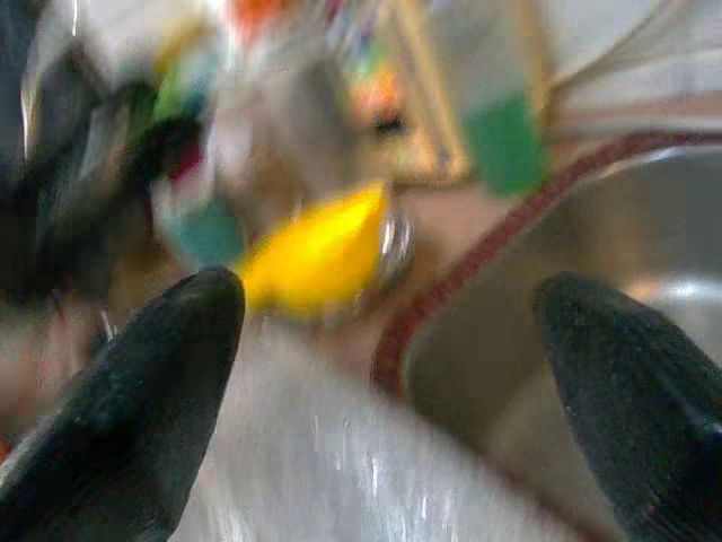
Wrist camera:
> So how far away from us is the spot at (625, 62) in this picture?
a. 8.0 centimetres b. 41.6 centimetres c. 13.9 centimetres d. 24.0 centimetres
b. 41.6 centimetres
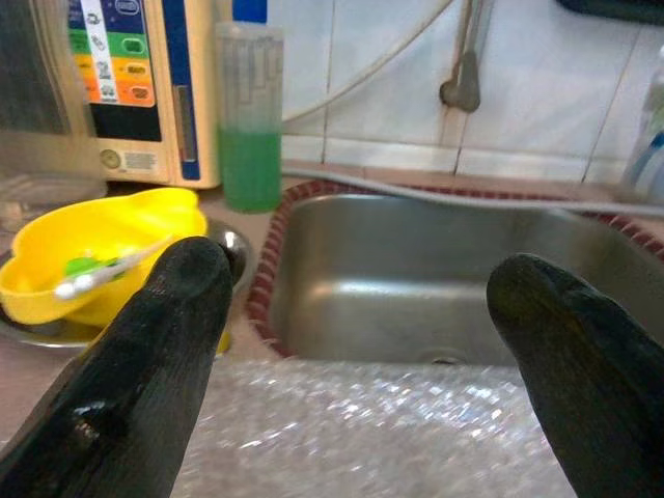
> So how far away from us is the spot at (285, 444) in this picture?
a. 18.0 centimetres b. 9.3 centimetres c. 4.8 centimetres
a. 18.0 centimetres
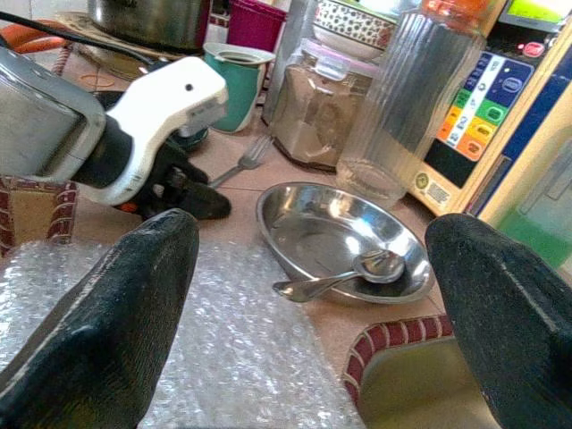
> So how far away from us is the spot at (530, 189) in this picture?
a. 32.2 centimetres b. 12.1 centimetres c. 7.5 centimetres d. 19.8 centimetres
a. 32.2 centimetres
